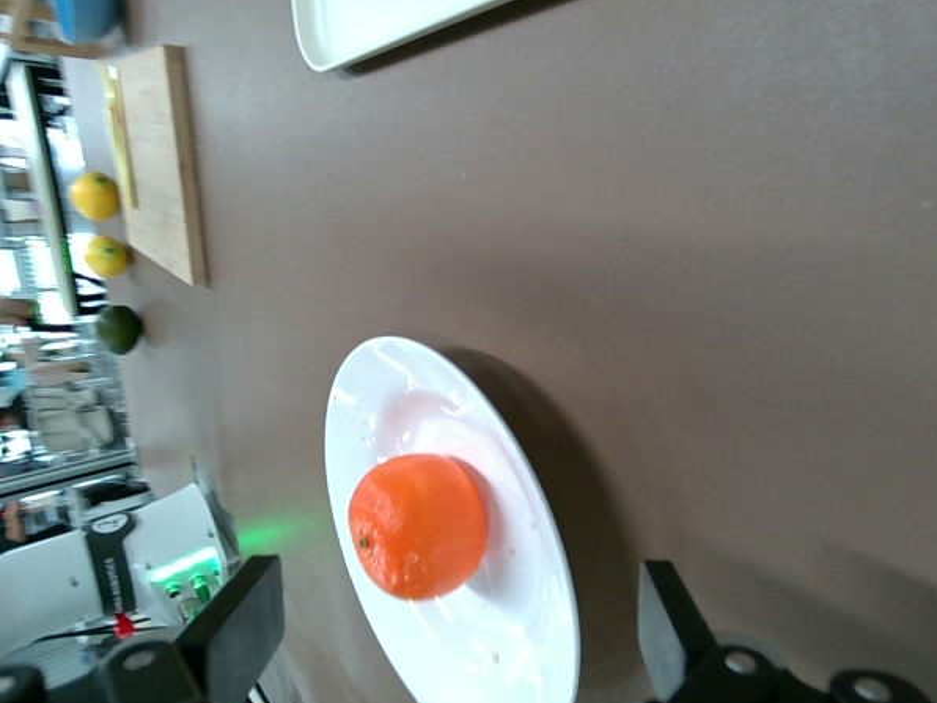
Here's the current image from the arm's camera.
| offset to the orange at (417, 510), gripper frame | 1.2 inches to the left, 1.2 inches down and 4.9 inches forward |
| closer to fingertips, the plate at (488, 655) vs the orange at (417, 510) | the orange |
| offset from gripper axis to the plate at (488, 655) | 0.1 inches to the right and 5.0 inches down |
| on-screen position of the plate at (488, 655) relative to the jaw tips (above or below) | below |
